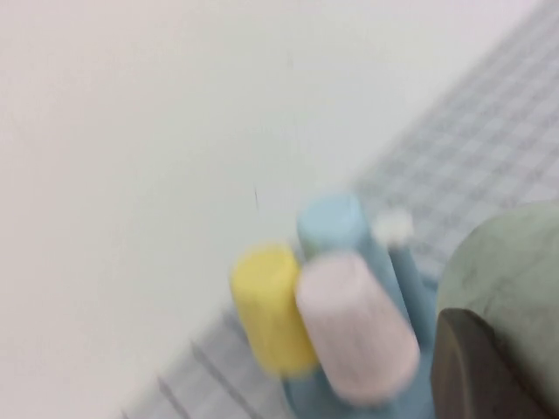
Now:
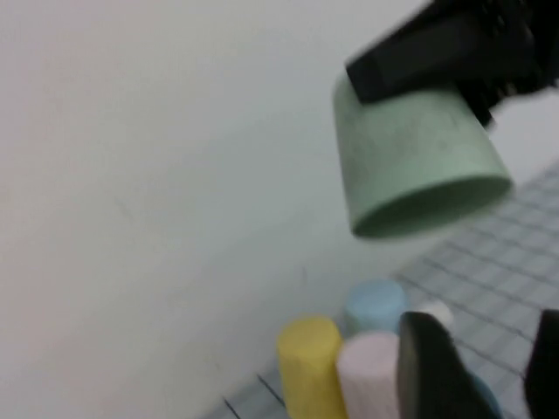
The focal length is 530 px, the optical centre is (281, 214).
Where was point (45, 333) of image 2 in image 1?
out of view
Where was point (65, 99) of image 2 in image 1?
out of view
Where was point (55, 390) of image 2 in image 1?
out of view
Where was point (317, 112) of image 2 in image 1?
out of view
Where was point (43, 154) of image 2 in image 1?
out of view
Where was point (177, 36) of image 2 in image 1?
out of view
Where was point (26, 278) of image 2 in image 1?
out of view
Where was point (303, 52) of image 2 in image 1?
out of view
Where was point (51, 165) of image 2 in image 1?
out of view
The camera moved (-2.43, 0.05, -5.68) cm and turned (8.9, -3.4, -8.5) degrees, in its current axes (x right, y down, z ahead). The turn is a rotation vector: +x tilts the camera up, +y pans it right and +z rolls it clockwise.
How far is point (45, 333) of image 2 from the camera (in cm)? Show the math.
Match in image 1: out of view, so can't triangulate
Estimated depth ≈ 46.4 cm
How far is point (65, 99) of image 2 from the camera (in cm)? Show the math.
Match in image 1: out of view, so can't triangulate
Estimated depth ≈ 42.0 cm
